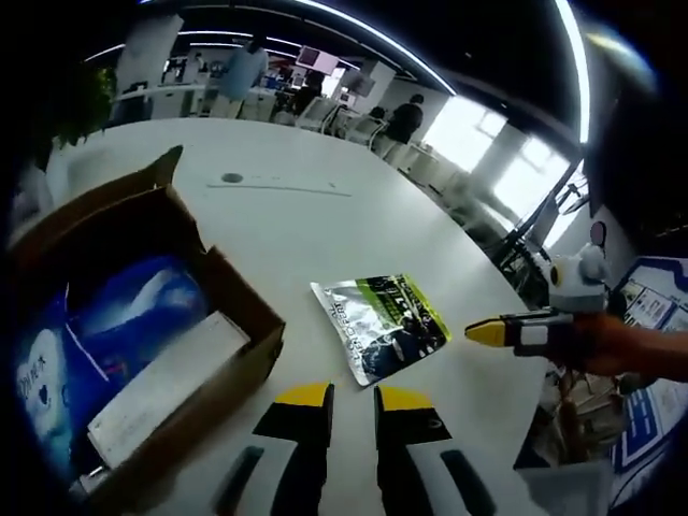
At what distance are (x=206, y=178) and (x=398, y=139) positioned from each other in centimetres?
287.6

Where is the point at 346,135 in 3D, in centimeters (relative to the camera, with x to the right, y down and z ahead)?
(-8.7, -176.1, 242.6)

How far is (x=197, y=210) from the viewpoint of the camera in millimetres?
243

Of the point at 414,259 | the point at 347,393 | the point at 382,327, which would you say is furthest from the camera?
the point at 414,259

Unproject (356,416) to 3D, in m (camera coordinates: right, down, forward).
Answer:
(0.002, 0.119, 0.170)

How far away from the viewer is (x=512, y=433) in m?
0.210

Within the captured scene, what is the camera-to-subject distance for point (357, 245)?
343 millimetres

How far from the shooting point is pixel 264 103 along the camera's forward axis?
6.274 feet

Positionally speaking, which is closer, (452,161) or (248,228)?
(248,228)

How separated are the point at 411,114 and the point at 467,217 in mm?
1571

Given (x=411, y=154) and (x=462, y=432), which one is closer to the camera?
(x=462, y=432)

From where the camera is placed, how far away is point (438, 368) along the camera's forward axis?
0.806ft

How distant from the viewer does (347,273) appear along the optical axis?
29.0cm

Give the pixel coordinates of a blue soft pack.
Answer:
(97, 333)

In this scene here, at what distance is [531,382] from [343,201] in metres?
0.528

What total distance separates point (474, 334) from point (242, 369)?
233 mm

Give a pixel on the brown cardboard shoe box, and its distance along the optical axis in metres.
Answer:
(231, 290), 0.113 metres

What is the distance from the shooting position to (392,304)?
27.9 cm

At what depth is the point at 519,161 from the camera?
2715mm
